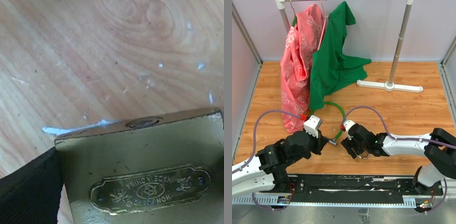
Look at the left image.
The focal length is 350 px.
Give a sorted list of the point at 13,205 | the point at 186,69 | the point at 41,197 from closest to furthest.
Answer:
1. the point at 13,205
2. the point at 41,197
3. the point at 186,69

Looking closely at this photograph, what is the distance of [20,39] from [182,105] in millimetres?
72

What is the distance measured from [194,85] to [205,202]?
0.157 feet

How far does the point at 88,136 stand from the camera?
140 millimetres

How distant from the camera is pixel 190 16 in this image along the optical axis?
13.7cm

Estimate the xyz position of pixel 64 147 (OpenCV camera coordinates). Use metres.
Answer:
(-0.018, 0.014, 0.141)

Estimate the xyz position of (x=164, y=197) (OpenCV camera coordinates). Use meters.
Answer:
(0.021, 0.034, 0.140)

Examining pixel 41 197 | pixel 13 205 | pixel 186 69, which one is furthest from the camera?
pixel 186 69

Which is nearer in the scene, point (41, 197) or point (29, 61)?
point (41, 197)

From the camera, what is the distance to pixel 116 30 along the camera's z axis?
0.470 ft

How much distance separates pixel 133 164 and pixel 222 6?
2.83 inches

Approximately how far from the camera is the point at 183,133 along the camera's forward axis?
135 mm

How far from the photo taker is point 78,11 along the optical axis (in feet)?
0.473

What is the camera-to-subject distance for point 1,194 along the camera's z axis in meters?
0.098

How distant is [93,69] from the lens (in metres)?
0.148

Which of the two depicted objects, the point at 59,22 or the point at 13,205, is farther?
the point at 59,22

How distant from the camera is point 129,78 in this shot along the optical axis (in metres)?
0.146

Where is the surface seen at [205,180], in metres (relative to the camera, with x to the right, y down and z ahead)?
(0.038, 0.027, 0.137)

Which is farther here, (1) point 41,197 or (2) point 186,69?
(2) point 186,69

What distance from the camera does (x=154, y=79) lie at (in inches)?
5.70

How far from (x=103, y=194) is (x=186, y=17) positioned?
78mm
